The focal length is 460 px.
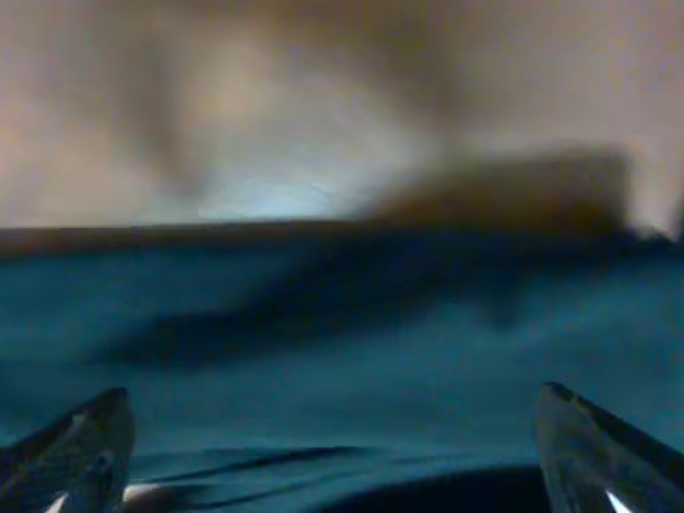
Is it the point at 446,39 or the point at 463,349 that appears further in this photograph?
the point at 463,349

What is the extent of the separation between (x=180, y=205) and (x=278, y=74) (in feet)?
0.14

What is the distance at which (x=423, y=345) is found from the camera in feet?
0.47

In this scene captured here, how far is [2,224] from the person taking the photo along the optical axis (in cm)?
12.8

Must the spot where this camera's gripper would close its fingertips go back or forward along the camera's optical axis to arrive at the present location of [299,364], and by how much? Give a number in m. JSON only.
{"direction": "forward", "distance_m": 0.051}

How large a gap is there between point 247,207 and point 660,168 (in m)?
0.11

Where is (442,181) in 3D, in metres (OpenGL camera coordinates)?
(0.026, 0.019, -0.120)

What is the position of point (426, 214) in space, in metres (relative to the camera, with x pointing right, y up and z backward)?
(0.022, 0.011, -0.124)

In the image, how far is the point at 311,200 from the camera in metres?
0.12

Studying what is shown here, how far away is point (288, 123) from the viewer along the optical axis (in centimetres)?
11.5

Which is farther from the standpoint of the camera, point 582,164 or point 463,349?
point 463,349

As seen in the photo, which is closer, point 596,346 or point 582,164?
point 582,164

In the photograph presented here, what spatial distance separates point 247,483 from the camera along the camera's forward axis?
16.9 centimetres

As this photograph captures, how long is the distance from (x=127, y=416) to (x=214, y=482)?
0.299ft

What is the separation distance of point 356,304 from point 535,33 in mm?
82

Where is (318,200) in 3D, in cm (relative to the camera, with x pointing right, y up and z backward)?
(-0.6, 1.5, -12.3)

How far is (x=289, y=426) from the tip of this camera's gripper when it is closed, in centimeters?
6.8

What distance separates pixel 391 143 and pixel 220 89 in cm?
4.4

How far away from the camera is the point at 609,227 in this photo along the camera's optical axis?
0.407 feet

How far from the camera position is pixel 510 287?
0.13 meters

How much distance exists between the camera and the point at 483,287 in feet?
0.43

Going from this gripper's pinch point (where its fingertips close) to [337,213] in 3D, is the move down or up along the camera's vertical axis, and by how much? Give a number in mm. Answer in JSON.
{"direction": "up", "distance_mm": 46}

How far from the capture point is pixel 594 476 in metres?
0.08

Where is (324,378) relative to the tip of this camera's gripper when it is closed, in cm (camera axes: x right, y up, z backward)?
(-0.3, -0.4, -5.3)

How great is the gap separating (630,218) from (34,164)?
0.523 ft
